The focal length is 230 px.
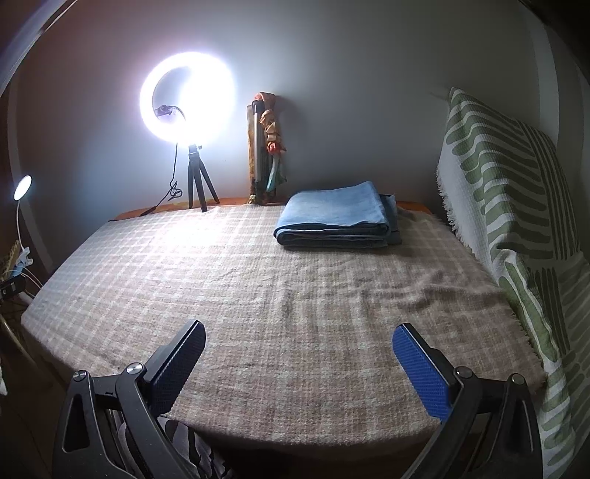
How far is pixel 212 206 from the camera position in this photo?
0.675 meters

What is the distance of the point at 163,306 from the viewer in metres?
0.326

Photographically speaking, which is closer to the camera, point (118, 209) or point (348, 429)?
point (348, 429)

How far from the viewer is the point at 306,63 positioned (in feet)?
1.602

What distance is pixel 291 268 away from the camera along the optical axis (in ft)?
1.341

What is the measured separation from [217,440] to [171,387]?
0.185 metres

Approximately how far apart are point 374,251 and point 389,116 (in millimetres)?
449

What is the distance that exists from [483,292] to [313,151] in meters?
0.597

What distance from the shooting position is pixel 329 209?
0.539 metres

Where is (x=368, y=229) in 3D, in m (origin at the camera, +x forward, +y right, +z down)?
(0.440, 0.148, -0.045)

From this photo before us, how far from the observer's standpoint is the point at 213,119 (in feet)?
1.876

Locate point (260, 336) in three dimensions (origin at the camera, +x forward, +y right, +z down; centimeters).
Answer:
(28.7, -4.6, 11.3)

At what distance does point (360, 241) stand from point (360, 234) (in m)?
0.015

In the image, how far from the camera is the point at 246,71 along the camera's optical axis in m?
0.494

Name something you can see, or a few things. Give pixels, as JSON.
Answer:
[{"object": "green-striped pillow", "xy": [516, 206]}]

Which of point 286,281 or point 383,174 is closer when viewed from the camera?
point 286,281

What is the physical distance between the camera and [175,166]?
658mm

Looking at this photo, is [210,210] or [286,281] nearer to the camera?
[286,281]
